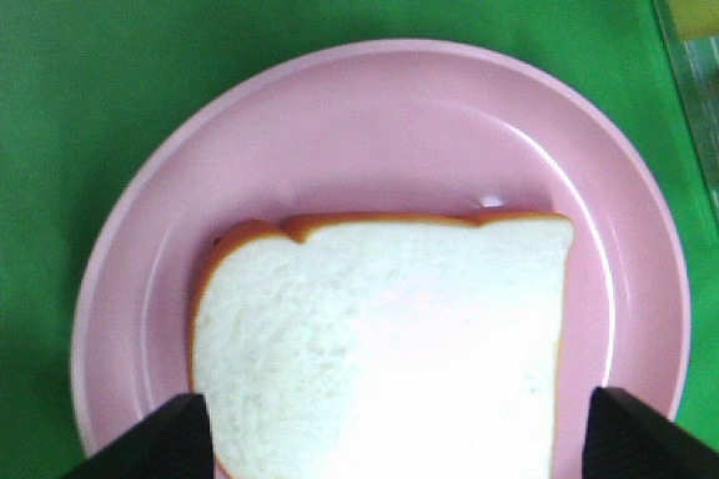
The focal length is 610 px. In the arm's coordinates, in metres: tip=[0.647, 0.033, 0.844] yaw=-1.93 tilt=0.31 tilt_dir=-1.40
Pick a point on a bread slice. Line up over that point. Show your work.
Bread slice: pixel (376, 349)
Spot straight below the gripper: (322, 317)
Error right in the image ≈ 0.018 m
Error up in the image ≈ -0.011 m
Image right, in the arm's axes = (cos(yaw), sin(yaw)) = (cos(-1.93), sin(-1.93)) = (-0.352, -0.936)
Image up, in the arm's axes = (-sin(yaw), cos(yaw)) = (0.936, -0.352)
Move = error right × image right + error up × image up = 0.018 × (-0.352, -0.936) + (-0.011) × (0.936, -0.352) = (-0.017, -0.013) m
Goal = tip + move = (0.647, 0.033) + (-0.017, -0.013) = (0.630, 0.020) m
Length of the move = √((-0.017)² + (-0.013)²) = 0.021 m
Lined up before moving (within 0.02 m)? 0.021 ≥ 0.02, so no
